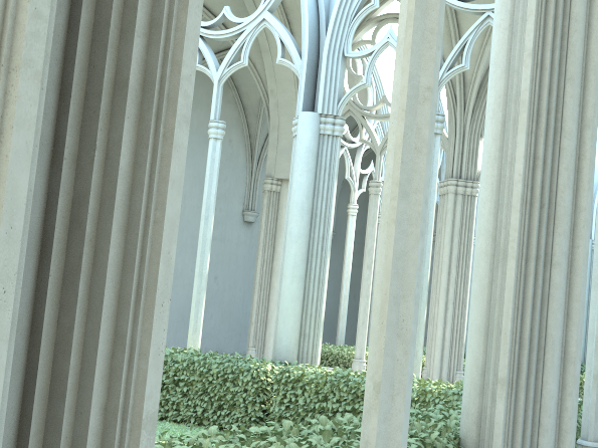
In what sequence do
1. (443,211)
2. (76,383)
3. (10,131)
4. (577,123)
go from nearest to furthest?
(10,131)
(76,383)
(577,123)
(443,211)

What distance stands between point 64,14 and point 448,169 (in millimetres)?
13854

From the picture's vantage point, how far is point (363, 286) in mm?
16090

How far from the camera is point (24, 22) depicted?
166 centimetres

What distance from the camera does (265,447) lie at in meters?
4.11

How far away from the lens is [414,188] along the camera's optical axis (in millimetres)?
3618

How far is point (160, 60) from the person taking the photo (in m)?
2.00

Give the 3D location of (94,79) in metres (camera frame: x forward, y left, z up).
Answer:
(1.99, 0.44, 0.31)

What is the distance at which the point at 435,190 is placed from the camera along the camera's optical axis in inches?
415

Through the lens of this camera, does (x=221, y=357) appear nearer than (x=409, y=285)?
No

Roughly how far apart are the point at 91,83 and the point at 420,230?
6.21ft

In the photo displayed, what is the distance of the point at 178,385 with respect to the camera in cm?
1106

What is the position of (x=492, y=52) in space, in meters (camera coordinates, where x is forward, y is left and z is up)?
(5.26, -1.15, 1.02)

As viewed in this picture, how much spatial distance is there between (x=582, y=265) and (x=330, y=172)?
6679 millimetres

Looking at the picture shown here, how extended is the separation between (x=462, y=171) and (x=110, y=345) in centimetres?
1373

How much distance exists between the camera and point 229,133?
22.9 meters

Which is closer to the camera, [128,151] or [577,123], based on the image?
[128,151]

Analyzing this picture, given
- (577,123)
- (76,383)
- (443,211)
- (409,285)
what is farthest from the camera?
(443,211)

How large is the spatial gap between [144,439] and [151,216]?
0.48m

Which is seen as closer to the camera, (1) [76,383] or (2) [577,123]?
(1) [76,383]

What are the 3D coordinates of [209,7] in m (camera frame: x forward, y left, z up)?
(17.43, 1.70, 4.15)

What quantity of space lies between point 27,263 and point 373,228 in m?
14.4

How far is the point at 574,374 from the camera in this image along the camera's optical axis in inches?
188
